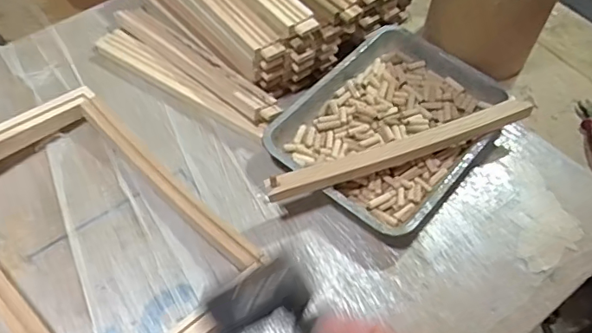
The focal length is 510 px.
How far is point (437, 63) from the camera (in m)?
0.854
